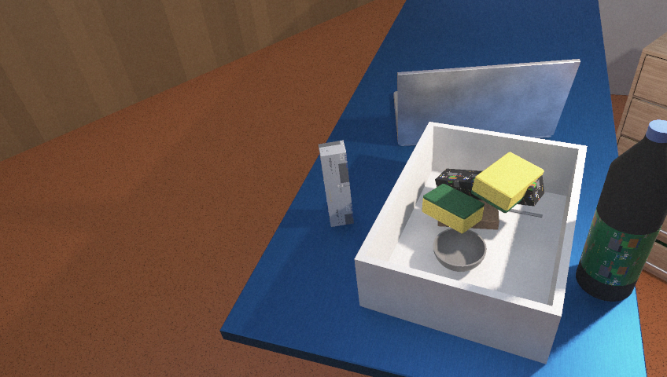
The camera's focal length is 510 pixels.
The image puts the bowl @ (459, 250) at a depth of 92.8 centimeters.
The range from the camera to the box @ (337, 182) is 94.5 centimeters.
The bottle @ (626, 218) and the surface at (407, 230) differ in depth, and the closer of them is the bottle @ (626, 218).
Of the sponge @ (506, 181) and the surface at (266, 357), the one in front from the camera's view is the sponge @ (506, 181).
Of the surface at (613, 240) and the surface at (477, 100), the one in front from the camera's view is the surface at (613, 240).
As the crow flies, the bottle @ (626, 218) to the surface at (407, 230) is 38.4 centimeters.
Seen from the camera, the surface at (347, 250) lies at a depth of 96.5 centimeters.
